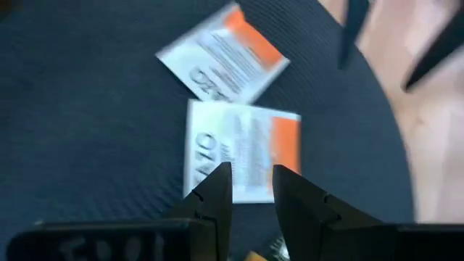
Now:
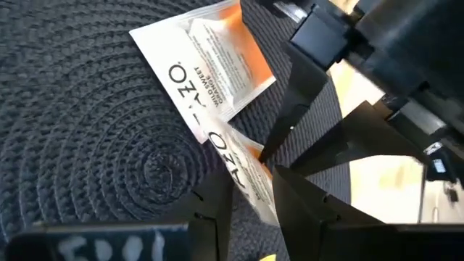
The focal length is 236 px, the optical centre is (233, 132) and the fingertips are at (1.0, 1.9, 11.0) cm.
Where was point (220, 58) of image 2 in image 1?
[232, 57]
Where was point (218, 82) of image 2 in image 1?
[233, 76]
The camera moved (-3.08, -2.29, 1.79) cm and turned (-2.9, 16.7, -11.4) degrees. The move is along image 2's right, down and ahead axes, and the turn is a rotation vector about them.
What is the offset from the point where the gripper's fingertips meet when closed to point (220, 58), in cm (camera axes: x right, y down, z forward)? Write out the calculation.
In image 1: (232, 57)
Lens distortion: small
Without the rotation = (232, 57) rotated by (2.9, -16.7, 11.4) degrees = (178, 35)
Disparity in x = 178 − 220 = -42 px
Pixels from centre = 178 − 233 = -55 px
Depth = (focal length × move right − pixels from centre × move ahead) / disparity = (236 × (-3.08) − (-55) × 1.79) / (-42) = (-726.88 − (-98.45)) / (-42) = -628.43 / (-42) = 15.0 cm
Right of the camera = (x − centre x) × depth / focal length = (220 − 233) × 15.0 / 236 = -0.8 cm
Down from the camera = (y − centre y) × depth / focal length = (58 − 132) × 15.0 / 236 = -4.7 cm
From the fingertips = (right, down, depth) − fingertips = (-0.8, -4.7, 15.0) − (1.0, 1.9, 11.0) = (-1.8, -6.6, 4.0) cm
Between the fingers? no
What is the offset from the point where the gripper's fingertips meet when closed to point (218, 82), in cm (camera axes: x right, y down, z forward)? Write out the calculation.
In image 1: (233, 76)
Lens distortion: small
Without the rotation = (233, 76) rotated by (2.9, -16.7, 11.4) degrees = (175, 55)
Disparity in x = 175 − 218 = -43 px
Pixels from centre = 175 − 233 = -58 px
Depth = (focal length × move right − pixels from centre × move ahead) / disparity = (236 × (-3.08) − (-58) × 1.79) / (-43) = (-726.88 − (-103.82)) / (-43) = -623.06 / (-43) = 14.5 cm
Right of the camera = (x − centre x) × depth / focal length = (218 − 233) × 14.5 / 236 = -0.9 cm
Down from the camera = (y − centre y) × depth / focal length = (82 − 132) × 14.5 / 236 = -3.1 cm
From the fingertips = (right, down, depth) − fingertips = (-0.9, -3.1, 14.5) − (1.0, 1.9, 11.0) = (-1.9, -5.0, 3.5) cm
Between the fingers? no
